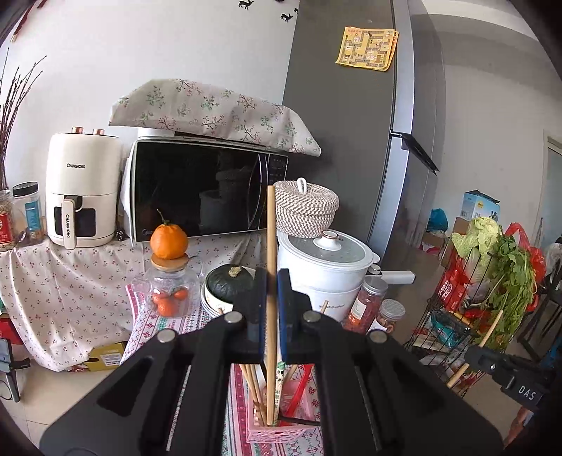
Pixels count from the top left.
lens-to-spot at (321, 330) distance ... 6.8 centimeters
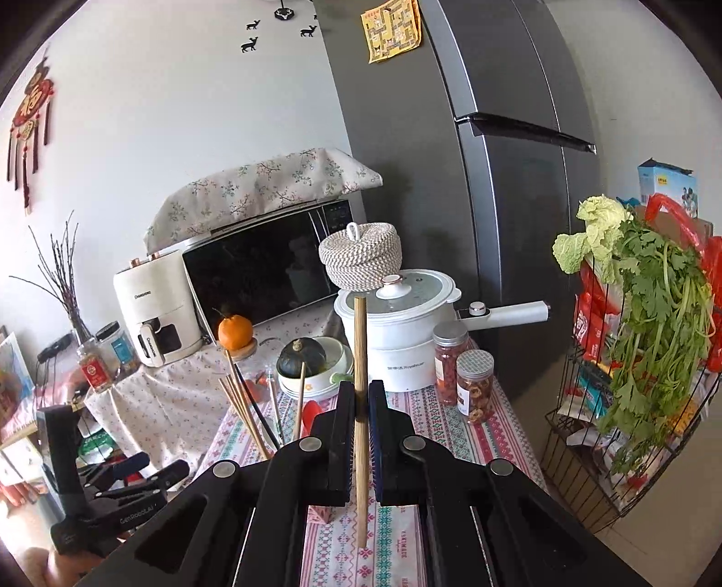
lens-to-spot at (220, 340) distance ... 54.1 centimeters
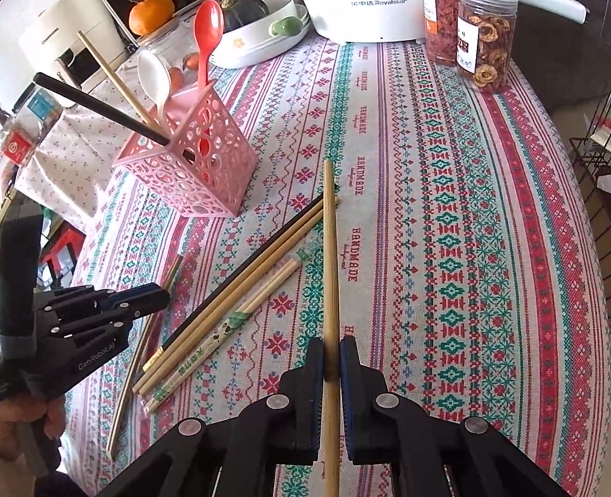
lens-to-spot at (238, 332) distance ... 19.9 centimeters
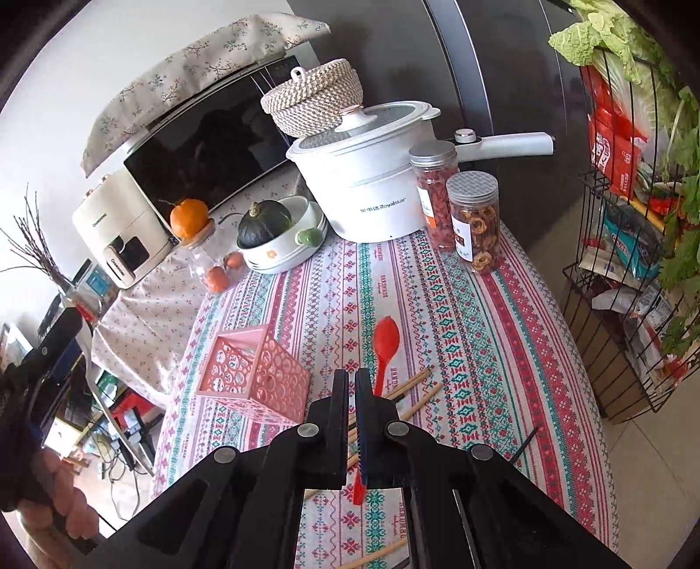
lens-to-spot at (416, 374) distance ... 26.7 centimeters
